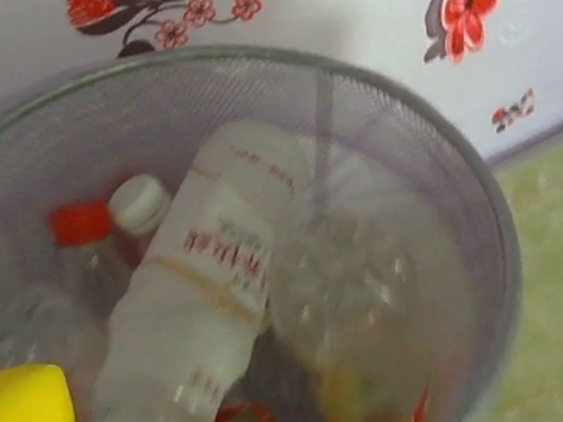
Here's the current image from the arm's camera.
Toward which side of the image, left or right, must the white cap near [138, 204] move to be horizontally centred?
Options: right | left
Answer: right
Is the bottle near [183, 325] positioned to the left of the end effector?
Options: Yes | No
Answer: Yes
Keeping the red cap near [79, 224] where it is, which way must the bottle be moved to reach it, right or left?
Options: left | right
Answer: left
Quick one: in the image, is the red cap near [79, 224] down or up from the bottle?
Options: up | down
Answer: up
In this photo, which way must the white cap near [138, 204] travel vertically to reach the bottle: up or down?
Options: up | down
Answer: down
